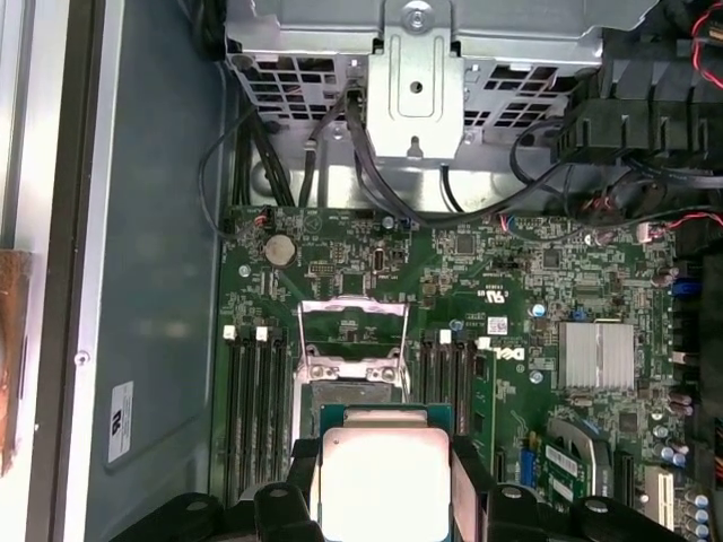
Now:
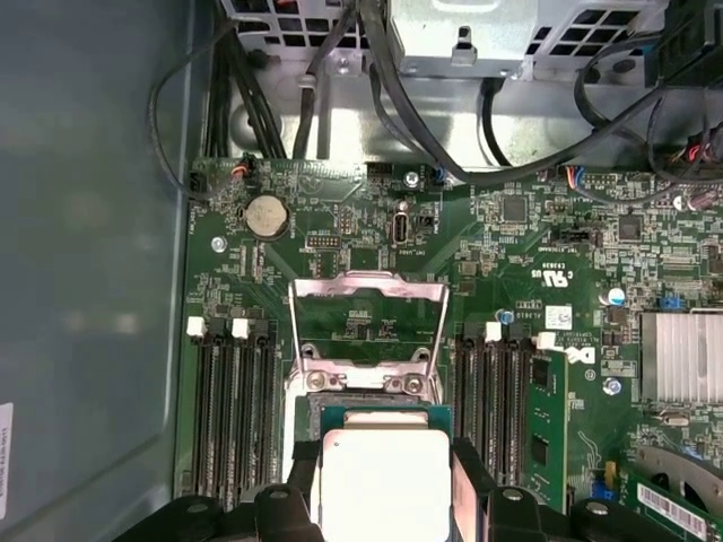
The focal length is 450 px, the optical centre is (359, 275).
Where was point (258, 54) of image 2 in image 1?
[272, 124]
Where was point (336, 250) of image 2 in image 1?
[331, 275]
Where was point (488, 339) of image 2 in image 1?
[442, 342]
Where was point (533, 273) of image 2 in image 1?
[479, 293]
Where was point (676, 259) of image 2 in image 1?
[586, 282]
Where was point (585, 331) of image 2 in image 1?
[517, 336]
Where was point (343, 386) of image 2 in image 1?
[337, 376]
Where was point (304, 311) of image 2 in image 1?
[308, 320]
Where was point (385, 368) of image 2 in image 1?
[368, 363]
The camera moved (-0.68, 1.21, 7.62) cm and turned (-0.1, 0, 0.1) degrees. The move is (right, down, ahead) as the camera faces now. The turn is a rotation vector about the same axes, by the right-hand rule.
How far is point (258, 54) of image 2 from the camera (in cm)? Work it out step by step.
In image 1: (272, 124)
Lens distortion: small
Corrected for the turn = (272, 124) rotated by (0.1, 0, -0.1) degrees = (272, 123)
Disparity in y = 123 - 54 = 69 px
Pixels from centre = 123 - 275 = -152 px
Depth = (focal length * move down - pixels from centre * move ahead) / disparity = (450 * 1.21 - (-152) * 7.62) / 69 = (544.5 - (-1158.24)) / 69 = 1702.74 / 69 = 24.7 cm
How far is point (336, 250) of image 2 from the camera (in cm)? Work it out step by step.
In image 1: (331, 275)
Lens distortion: small
Corrected for the turn = (331, 275) rotated by (0.1, 0, -0.1) degrees = (331, 274)
Disparity in y = 274 - 250 = 24 px
Pixels from centre = 274 - 275 = -1 px
Depth = (focal length * move down - pixels from centre * move ahead) / disparity = (450 * 1.21 - (-1) * 7.62) / 24 = (544.5 - (-7.62)) / 24 = 552.12 / 24 = 23.0 cm
